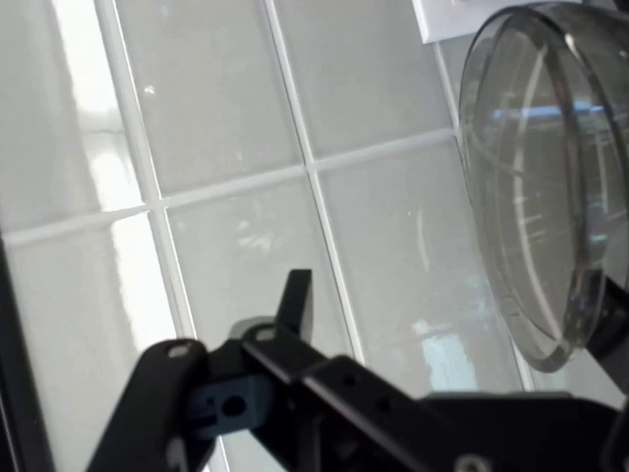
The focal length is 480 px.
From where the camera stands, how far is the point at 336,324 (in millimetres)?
314

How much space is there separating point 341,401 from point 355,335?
23.2 cm

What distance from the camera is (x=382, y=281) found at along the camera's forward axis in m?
0.314

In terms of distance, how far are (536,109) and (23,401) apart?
32.2cm

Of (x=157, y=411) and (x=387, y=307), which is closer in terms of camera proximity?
(x=157, y=411)

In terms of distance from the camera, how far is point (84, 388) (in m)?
0.315

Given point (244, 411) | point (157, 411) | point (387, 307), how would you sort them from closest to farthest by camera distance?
point (157, 411)
point (244, 411)
point (387, 307)

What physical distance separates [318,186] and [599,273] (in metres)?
0.203

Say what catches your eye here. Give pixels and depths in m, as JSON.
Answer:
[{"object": "wall", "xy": [242, 230], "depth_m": 0.318}]

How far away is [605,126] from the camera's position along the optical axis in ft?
0.433

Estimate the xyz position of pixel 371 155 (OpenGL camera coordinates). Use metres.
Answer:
(0.038, 0.053, -0.318)

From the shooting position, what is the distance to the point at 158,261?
31.8 cm

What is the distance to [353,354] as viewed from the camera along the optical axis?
312mm

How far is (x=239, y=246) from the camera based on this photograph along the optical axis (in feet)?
1.042

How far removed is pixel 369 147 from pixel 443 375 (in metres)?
0.158

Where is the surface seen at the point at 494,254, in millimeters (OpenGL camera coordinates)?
(82, -8, -214)

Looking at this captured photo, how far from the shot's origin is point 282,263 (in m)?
0.317

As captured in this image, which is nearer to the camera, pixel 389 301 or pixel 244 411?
pixel 244 411
